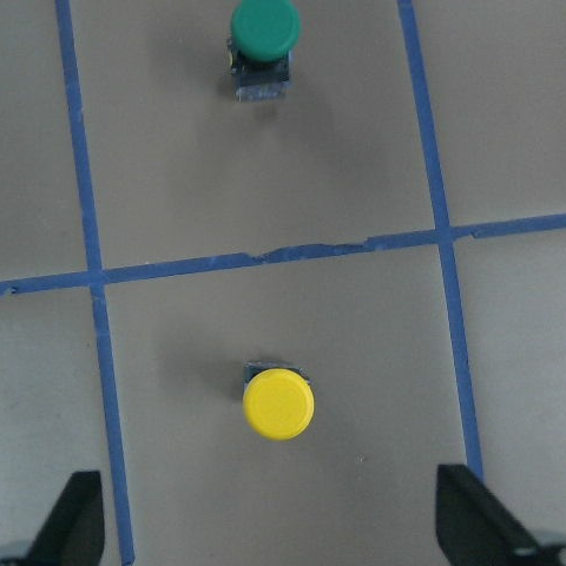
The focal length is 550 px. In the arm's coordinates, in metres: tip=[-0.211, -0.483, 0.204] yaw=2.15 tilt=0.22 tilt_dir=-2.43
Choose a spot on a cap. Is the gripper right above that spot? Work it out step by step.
Cap: at (278, 400)
Going straight down, the gripper lands at: (256, 416)
Error right in the image ≈ 0.013 m
Error up in the image ≈ 0.008 m
Image right, in the arm's axes = (cos(yaw), sin(yaw)) = (cos(2.15), sin(2.15)) = (-0.547, 0.837)
Image up, in the arm's axes = (-sin(yaw), cos(yaw)) = (-0.837, -0.547)
Move = error right · image right + error up · image up = 0.013 · (-0.547, 0.837) + 0.008 · (-0.837, -0.547) = (-0.014, 0.007) m
New position = tip + move = (-0.211, -0.483) + (-0.014, 0.007) = (-0.225, -0.476) m
Length of the move = √((-0.014)² + 0.007²) = 0.016 m
Lined up (within 0.02 m)? 0.016 < 0.02, so yes
